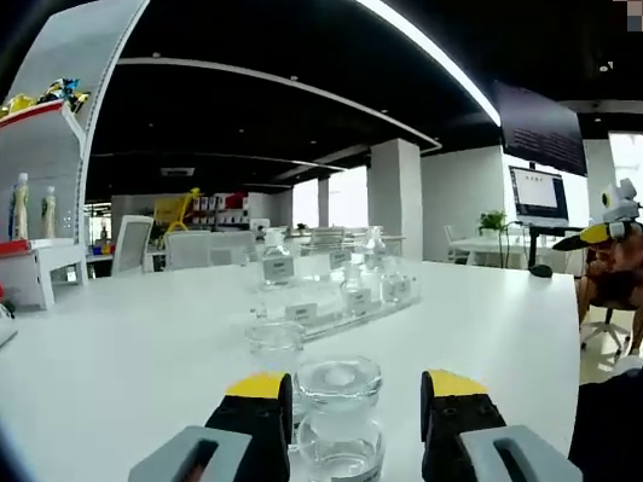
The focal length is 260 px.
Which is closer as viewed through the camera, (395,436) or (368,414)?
(368,414)

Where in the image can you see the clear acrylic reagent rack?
(329,300)

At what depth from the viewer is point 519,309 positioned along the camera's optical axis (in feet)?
1.17

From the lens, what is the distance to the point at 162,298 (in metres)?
0.54

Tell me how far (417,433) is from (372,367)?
0.10m

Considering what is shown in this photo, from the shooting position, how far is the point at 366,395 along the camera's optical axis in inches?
3.66

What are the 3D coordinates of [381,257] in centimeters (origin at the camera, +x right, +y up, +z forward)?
(11.9, -3.4, 50.1)

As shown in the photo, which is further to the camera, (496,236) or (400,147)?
(400,147)

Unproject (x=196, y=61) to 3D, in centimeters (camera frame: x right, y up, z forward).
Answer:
(-145.1, 196.0, 204.1)

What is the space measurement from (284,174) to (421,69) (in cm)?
464.8

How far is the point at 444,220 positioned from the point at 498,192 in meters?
1.39

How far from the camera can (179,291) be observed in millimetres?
624

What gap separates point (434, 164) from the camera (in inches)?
205.67

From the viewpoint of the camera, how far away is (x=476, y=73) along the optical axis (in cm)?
228.3

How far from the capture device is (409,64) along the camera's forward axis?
246.3cm

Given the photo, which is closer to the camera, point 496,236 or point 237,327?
point 237,327

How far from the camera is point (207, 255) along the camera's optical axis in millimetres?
1126
